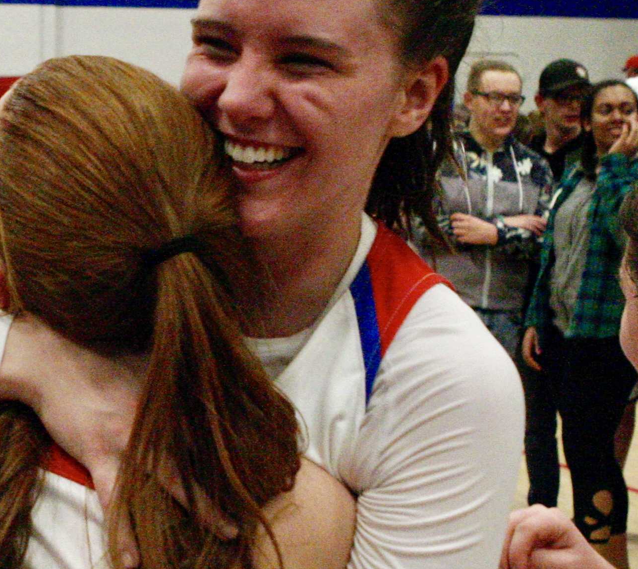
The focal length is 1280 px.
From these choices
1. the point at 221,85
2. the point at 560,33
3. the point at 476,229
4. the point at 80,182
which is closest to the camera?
the point at 80,182

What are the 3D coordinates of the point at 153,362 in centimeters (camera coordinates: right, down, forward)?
(-13, 6, 100)

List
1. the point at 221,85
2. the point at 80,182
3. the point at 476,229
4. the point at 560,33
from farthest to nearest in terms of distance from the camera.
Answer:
the point at 560,33 → the point at 476,229 → the point at 221,85 → the point at 80,182

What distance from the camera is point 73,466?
1.04 m

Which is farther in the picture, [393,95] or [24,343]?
[393,95]

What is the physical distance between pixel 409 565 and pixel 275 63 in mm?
477

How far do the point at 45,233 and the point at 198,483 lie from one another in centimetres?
24

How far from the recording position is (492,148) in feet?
16.2

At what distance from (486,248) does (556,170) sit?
1141mm

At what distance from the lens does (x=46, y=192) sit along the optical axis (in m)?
1.01

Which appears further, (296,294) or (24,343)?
(296,294)

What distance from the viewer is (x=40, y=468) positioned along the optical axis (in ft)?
3.36

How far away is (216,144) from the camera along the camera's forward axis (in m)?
1.20

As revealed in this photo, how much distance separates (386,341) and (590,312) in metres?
3.01

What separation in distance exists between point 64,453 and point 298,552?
21 centimetres

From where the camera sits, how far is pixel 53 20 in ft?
31.9

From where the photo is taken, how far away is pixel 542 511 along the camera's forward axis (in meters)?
1.43

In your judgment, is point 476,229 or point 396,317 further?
point 476,229

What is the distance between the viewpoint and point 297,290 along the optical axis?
1.29 metres

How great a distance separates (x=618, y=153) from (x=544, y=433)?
111 centimetres

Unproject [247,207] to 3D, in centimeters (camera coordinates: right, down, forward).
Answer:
(-7, -7, 120)

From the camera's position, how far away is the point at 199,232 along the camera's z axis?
41.3 inches

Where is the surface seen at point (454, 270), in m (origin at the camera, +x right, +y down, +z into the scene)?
(0.50, -0.05, 4.77)
